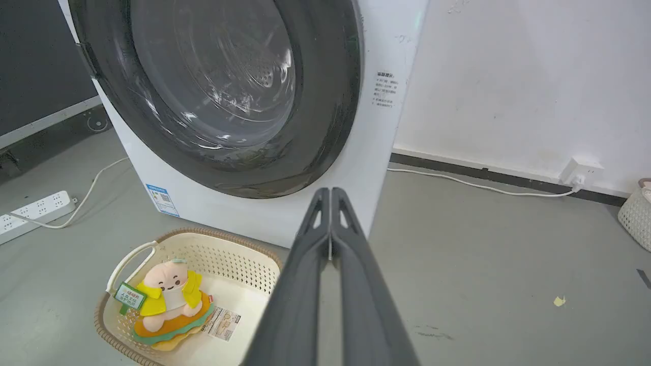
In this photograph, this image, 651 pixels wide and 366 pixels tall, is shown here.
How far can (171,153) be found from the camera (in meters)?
0.492

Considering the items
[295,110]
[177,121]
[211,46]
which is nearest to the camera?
[295,110]

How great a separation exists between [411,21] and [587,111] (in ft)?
2.699

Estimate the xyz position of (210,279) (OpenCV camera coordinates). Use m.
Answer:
(-0.268, 0.237, 0.584)

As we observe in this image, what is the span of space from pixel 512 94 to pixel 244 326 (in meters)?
0.972

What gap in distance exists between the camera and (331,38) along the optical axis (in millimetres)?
284

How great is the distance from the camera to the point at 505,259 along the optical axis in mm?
674

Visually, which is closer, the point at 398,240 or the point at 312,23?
the point at 312,23

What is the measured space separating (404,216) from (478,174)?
37.1 centimetres

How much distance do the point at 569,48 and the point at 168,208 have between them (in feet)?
3.918

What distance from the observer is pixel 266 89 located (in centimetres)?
43.7

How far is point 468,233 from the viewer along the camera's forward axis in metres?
0.747

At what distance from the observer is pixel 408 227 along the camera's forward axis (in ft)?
2.484

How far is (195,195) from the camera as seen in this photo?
2.008 feet

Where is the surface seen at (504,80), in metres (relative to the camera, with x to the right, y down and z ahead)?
(0.545, -0.299, 0.733)

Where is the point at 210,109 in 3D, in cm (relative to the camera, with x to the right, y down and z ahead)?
(-22.8, -14.3, 50.0)

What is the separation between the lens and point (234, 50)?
41.4 centimetres

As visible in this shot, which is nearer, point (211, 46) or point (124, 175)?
point (211, 46)

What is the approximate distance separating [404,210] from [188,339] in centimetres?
66.2

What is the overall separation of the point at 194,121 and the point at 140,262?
413 mm

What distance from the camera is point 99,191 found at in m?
0.831

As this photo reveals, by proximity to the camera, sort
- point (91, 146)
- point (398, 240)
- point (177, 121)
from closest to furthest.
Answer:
1. point (177, 121)
2. point (398, 240)
3. point (91, 146)

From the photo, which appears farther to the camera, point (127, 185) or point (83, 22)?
point (127, 185)
